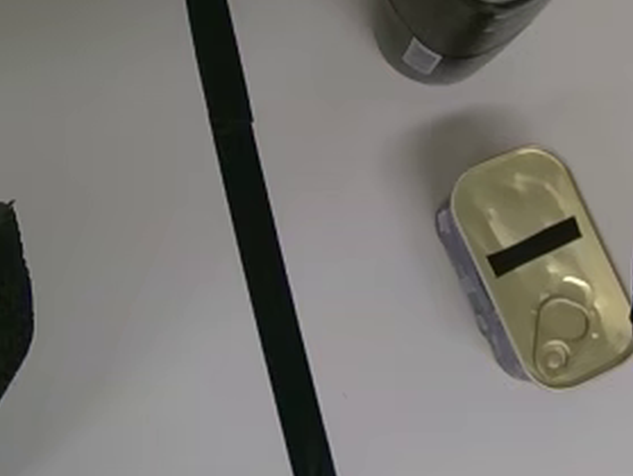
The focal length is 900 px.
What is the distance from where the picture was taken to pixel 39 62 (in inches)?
16.33

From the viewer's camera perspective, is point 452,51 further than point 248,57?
No

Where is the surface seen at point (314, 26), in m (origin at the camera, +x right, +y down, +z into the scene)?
(-0.001, -0.103, 0.427)

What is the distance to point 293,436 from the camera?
1.310ft

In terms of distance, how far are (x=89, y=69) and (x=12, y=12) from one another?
0.045 m

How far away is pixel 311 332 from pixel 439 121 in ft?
0.383

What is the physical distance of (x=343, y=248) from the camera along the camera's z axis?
0.413 meters

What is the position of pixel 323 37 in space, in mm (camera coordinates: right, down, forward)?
(4, -97, 427)

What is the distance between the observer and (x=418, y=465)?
0.401 metres

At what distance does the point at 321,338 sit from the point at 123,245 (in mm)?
97

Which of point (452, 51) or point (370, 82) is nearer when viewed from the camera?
point (452, 51)

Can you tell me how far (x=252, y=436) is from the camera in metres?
0.398

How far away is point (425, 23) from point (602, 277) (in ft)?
0.429

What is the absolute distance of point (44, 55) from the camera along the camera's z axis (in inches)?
16.35

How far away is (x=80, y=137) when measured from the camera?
0.411 metres

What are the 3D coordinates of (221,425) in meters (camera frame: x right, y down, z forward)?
(-0.040, 0.080, 0.398)

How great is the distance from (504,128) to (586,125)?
42 millimetres

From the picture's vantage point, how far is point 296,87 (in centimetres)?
42.2

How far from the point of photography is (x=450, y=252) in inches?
16.13

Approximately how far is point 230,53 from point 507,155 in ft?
0.461
